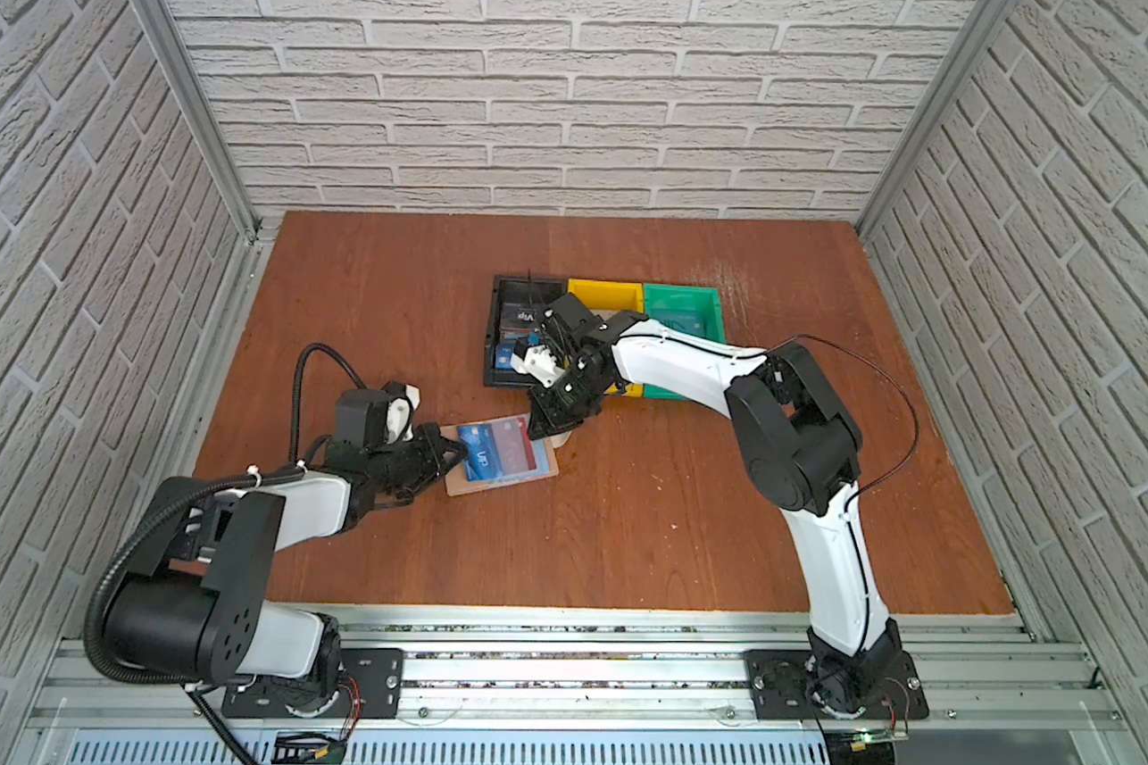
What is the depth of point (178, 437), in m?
0.999
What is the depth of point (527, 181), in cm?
121.3
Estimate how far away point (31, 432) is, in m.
0.720
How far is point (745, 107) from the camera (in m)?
1.101
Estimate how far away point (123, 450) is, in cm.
89.0
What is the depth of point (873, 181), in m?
1.213
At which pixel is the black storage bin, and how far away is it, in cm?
(515, 303), 109.6 cm
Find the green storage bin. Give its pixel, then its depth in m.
(692, 308), 1.186 m
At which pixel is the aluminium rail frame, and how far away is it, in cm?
(764, 691), 75.0 cm
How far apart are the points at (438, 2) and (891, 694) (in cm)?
106.9
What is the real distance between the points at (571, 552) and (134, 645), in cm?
54.2
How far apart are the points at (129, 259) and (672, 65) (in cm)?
86.0
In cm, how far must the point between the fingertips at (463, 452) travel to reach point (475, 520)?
9.4
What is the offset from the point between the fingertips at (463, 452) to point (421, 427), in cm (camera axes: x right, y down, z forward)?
-4.5, -5.4, -8.9
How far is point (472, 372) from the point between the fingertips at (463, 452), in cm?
14.8
